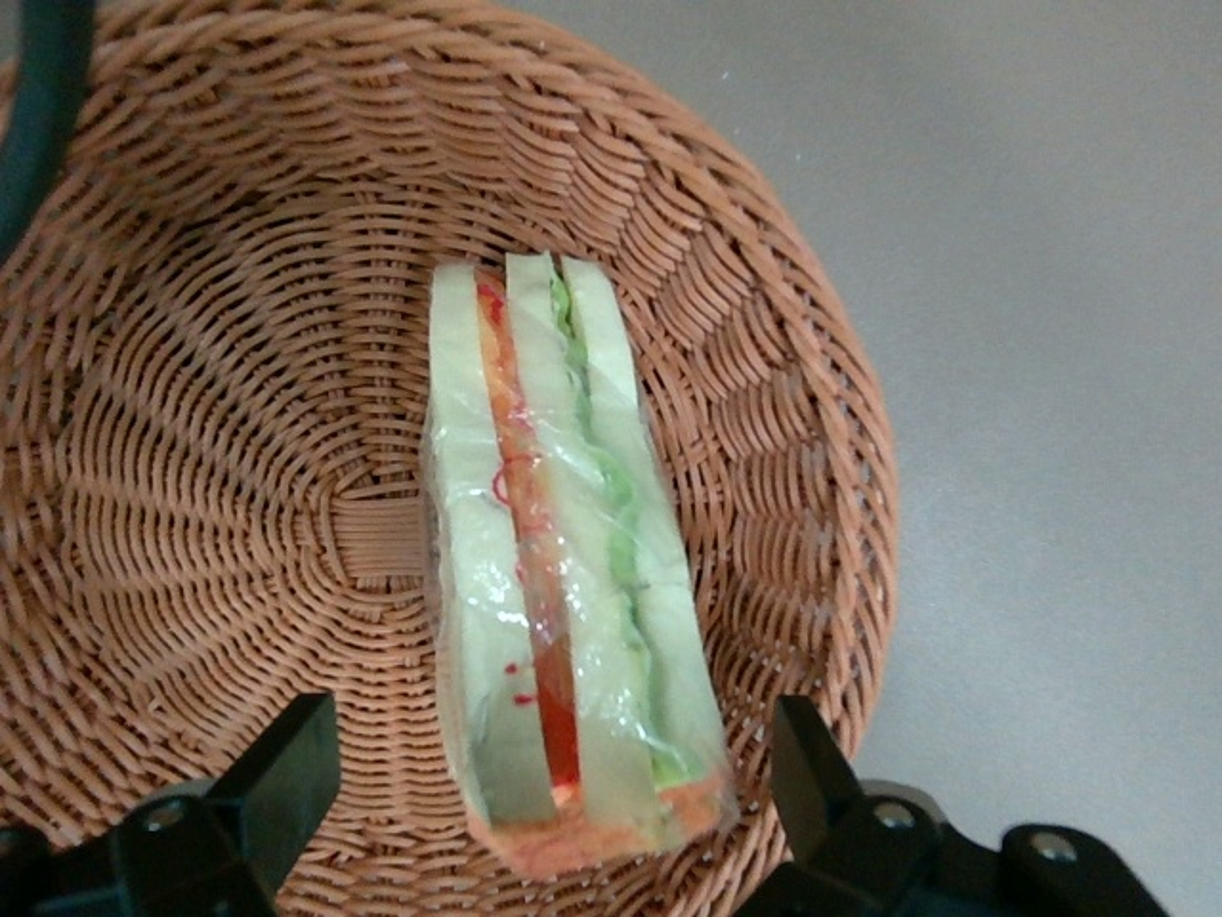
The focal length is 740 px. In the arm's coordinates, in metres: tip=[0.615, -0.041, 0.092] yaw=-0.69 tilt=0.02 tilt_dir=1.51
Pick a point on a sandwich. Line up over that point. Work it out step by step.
Sandwich: pixel (564, 593)
Going straight down, the gripper lands at: (561, 705)
Offset right in the image ≈ 0.003 m
Offset up in the image ≈ 0.032 m
Image right, in the arm's axes = (cos(yaw), sin(yaw)) = (cos(-0.69), sin(-0.69)) = (0.771, -0.637)
Image up, in the arm's axes = (-sin(yaw), cos(yaw)) = (0.637, 0.771)
Move = offset right × image right + offset up × image up = 0.003 × (0.771, -0.637) + 0.032 × (0.637, 0.771) = (0.023, 0.023) m
Target = tip + move = (0.615, -0.041) + (0.023, 0.023) = (0.638, -0.018) m
Distance to move = √(0.023² + 0.023²) = 0.033 m
Lined up to begin with (within 0.02 m)? 0.033 ≥ 0.02, so no
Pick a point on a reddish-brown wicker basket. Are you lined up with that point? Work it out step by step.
Reddish-brown wicker basket: pixel (210, 383)
Going straight down, the gripper lands at: (561, 705)
Offset right in the image ≈ -0.113 m
Offset up in the image ≈ 0.070 m
Image right, in the arm's axes = (cos(yaw), sin(yaw)) = (cos(-0.69), sin(-0.69)) = (0.771, -0.637)
Image up, in the arm's axes = (-sin(yaw), cos(yaw)) = (0.637, 0.771)
Move = offset right × image right + offset up × image up = -0.113 × (0.771, -0.637) + 0.070 × (0.637, 0.771) = (-0.043, 0.126) m
Target = tip + move = (0.615, -0.041) + (-0.043, 0.126) = (0.572, 0.085) m
Distance to move = √((-0.043)² + 0.126²) = 0.133 m
Lined up (within 0.02 m)? 0.133 ≥ 0.02, so no
